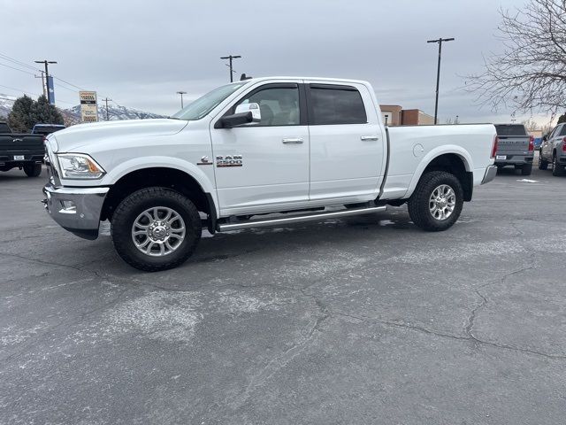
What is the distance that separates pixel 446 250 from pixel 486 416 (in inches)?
134

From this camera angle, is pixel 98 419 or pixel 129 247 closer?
pixel 98 419

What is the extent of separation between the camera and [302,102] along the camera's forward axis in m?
5.37

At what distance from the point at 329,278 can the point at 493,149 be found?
3948mm

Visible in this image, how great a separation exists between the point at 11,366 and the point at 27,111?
4222cm

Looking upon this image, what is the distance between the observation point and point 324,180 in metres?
5.50

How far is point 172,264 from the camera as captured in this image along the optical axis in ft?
15.7

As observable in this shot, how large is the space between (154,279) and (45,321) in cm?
115

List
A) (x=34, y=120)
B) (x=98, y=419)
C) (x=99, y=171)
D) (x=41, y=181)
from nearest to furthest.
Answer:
(x=98, y=419)
(x=99, y=171)
(x=41, y=181)
(x=34, y=120)

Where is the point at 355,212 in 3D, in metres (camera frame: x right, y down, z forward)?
(0.95, 0.01, 5.77)

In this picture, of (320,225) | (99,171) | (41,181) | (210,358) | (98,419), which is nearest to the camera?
(98,419)

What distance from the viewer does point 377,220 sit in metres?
7.56

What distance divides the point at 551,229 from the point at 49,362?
6.84 m

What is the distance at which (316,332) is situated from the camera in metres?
3.37

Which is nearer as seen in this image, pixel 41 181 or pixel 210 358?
pixel 210 358

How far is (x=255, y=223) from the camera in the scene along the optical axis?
505 cm

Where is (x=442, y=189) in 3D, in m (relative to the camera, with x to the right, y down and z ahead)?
(2.35, -0.33, 6.55)

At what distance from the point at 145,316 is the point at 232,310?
0.71m

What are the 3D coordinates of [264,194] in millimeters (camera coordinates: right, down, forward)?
(-212, -212, 5195)

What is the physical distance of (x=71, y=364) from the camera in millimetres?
2967

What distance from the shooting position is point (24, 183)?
545 inches

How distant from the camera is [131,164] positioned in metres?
4.40

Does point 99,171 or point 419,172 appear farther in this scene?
point 419,172
